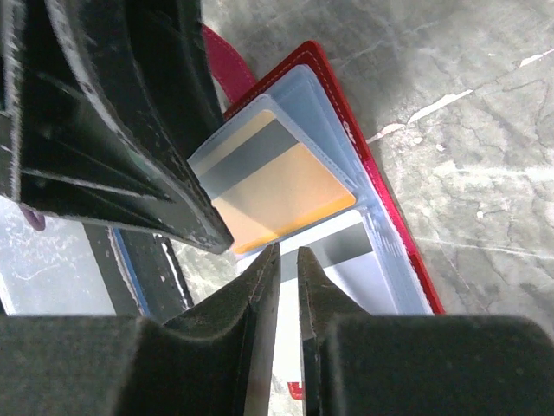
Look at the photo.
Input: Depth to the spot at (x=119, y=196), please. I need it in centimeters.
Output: 15.1 cm, roughly.
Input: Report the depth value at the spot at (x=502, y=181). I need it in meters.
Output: Approximately 0.126 m.
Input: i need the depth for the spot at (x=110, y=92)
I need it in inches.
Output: That's 4.1 in.
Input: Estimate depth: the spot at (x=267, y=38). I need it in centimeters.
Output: 18.1 cm, roughly.
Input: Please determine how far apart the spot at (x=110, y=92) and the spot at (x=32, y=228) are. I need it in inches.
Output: They're about 17.5 in apart.
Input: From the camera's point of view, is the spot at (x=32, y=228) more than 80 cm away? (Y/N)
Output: N
